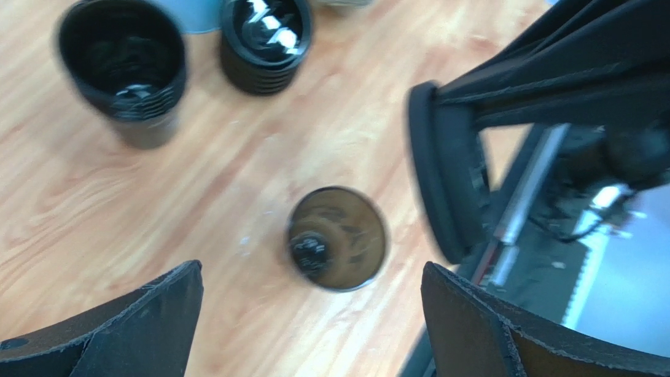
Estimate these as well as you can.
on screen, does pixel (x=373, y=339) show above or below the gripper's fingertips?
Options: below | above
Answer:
below
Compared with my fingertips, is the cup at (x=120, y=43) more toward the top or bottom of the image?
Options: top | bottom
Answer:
top
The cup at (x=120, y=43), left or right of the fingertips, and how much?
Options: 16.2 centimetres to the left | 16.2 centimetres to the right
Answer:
16.2 centimetres to the left
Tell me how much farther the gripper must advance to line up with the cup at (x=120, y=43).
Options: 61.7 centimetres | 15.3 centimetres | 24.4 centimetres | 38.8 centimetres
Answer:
24.4 centimetres
